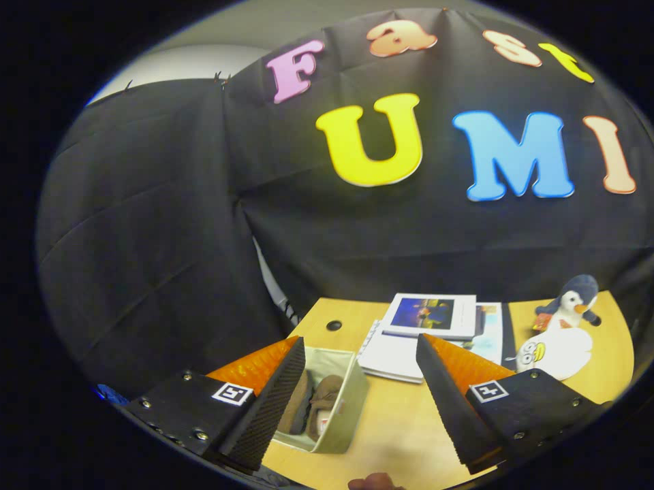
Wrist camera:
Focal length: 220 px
the storage box distance from lens:
28.5 cm
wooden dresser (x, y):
Can't see any wooden dresser
